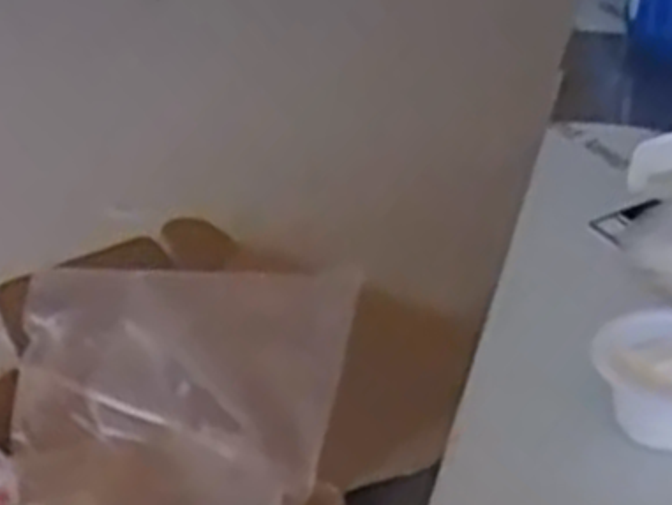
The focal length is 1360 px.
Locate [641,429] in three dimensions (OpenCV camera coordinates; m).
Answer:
(0.105, 0.061, 0.462)

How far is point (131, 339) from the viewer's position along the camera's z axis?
1.12 metres

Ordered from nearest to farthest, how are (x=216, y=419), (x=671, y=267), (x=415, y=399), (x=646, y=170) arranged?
(x=671, y=267) < (x=646, y=170) < (x=216, y=419) < (x=415, y=399)

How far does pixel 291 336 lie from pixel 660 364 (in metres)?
0.65

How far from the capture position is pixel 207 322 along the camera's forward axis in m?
1.09

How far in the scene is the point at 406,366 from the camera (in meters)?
1.41

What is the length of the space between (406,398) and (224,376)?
383 mm

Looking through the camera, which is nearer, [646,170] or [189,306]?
[646,170]

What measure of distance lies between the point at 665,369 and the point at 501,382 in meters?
0.06

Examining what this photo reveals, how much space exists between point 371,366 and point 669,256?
91.4 cm

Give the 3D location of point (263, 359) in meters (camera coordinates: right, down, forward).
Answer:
(-0.056, 0.084, 1.077)

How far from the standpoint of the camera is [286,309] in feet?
3.64

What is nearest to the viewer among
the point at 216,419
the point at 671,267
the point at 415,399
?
the point at 671,267

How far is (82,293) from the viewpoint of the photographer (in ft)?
3.71

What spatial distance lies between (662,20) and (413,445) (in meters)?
0.77

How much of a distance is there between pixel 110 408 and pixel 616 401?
701mm

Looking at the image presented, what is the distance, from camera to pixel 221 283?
112.6 cm

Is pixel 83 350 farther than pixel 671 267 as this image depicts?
Yes

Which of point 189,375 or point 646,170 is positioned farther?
point 189,375

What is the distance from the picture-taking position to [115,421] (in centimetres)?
110.5

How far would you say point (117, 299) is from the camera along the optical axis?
3.688 feet

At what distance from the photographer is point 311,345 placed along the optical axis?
3.580ft

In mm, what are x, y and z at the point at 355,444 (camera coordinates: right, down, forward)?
(21, 202, 1443)
